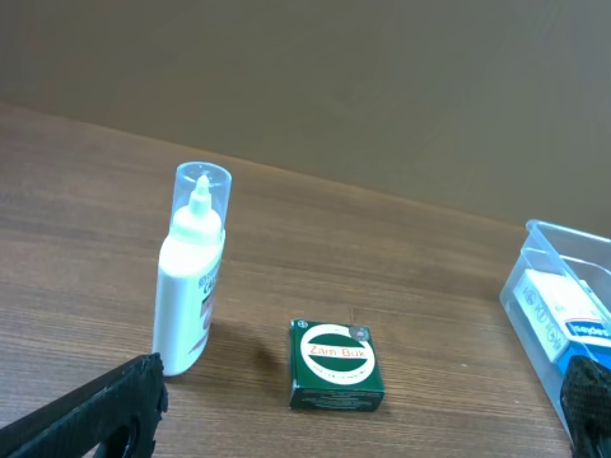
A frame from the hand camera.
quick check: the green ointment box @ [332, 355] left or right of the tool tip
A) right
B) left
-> B) left
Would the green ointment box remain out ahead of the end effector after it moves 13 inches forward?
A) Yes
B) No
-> B) No
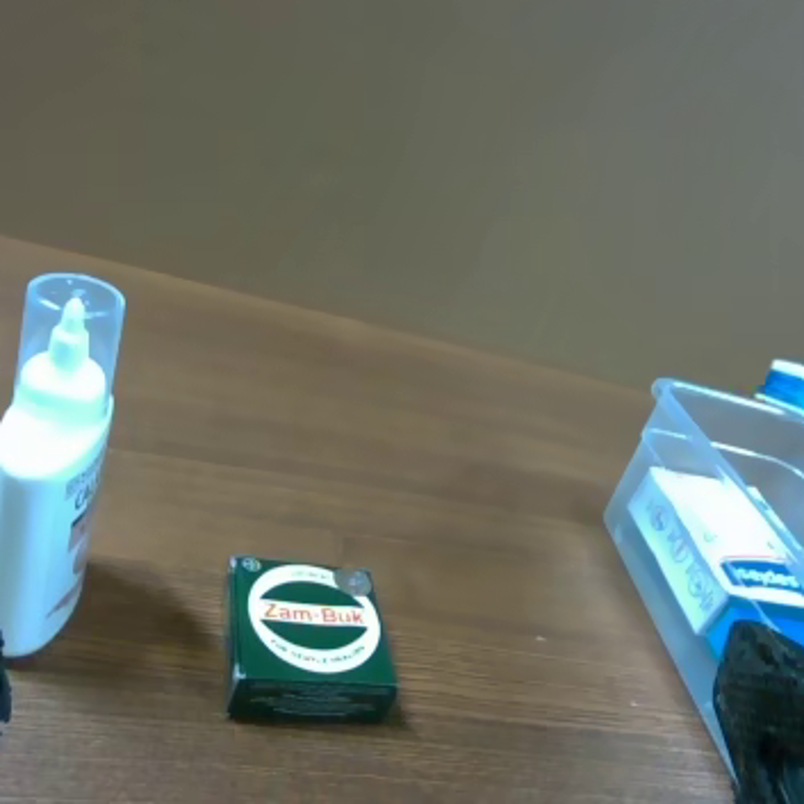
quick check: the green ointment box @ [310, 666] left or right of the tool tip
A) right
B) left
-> B) left
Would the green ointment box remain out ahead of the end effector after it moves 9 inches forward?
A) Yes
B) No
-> B) No
